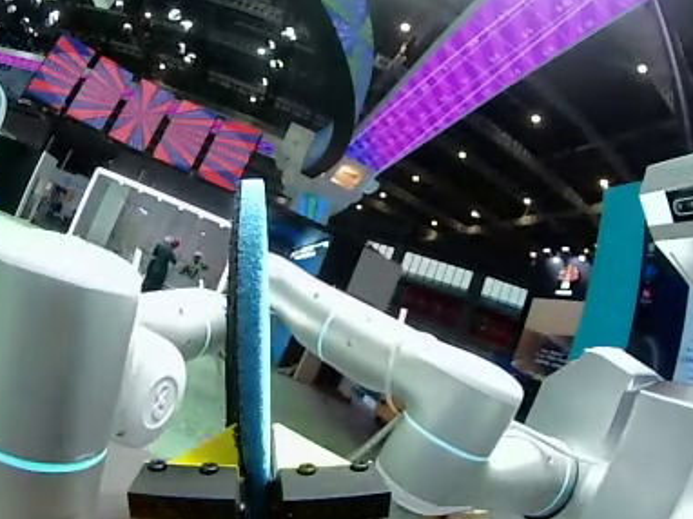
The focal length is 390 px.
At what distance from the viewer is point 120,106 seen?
19.839 ft

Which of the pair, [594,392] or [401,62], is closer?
[594,392]

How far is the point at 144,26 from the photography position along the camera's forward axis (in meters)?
5.229

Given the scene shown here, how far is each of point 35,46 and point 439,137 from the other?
8282 mm

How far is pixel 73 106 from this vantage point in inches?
219.86

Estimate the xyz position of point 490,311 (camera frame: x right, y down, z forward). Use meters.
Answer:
(2.810, 0.937, 7.013)

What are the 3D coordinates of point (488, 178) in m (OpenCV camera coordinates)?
(2.729, -1.529, 6.834)

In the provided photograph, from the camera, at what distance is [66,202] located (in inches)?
234.81

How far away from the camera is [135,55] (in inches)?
232.49

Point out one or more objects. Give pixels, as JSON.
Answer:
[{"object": "insole", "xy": [251, 380]}]

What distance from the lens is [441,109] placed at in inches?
201.22

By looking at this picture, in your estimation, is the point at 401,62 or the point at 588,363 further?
the point at 401,62

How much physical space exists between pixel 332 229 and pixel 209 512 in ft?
22.820

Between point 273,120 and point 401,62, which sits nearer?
point 401,62

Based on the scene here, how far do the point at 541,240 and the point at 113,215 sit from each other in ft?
27.894

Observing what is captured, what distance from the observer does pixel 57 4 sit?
4.400 meters

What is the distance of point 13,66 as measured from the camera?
16.228 ft

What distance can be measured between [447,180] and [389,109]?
2318 millimetres
